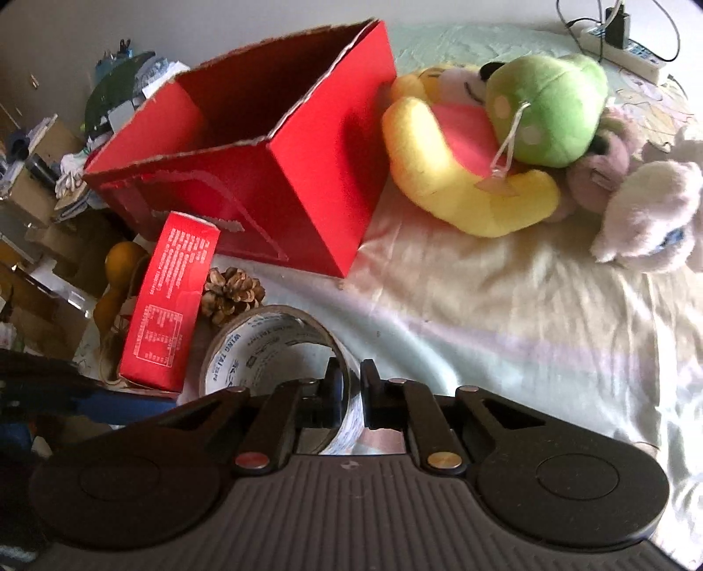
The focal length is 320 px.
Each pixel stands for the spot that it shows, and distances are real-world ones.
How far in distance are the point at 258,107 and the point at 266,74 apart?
0.05m

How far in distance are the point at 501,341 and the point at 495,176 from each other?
0.10 meters

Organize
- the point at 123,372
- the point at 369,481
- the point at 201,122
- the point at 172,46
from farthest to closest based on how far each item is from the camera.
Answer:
the point at 172,46, the point at 201,122, the point at 123,372, the point at 369,481

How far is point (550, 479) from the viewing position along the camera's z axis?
1.74 inches

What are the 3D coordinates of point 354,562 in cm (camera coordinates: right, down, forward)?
(0.1, 3.8, 3.3)

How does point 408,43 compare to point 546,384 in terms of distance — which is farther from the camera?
point 408,43

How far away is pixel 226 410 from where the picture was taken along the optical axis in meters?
0.07

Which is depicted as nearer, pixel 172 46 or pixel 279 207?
pixel 279 207

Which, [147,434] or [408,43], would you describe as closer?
[147,434]

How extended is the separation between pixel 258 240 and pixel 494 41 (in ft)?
1.68

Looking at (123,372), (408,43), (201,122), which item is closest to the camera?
(123,372)

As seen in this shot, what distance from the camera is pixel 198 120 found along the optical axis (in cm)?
35.2

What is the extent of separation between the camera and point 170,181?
0.654 feet

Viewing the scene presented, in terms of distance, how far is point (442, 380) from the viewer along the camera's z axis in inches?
7.29

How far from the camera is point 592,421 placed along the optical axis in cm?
14.3

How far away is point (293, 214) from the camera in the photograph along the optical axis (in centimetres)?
18.9

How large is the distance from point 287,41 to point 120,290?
0.960 ft

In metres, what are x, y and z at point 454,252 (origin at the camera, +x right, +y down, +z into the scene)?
(0.078, -0.026, 0.229)

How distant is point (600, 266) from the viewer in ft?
0.61

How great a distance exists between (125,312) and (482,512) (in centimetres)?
29.6

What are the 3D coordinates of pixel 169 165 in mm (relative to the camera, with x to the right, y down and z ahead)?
(-118, -81, 181)

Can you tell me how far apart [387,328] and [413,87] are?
185 mm

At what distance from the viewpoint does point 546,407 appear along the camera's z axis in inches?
6.24
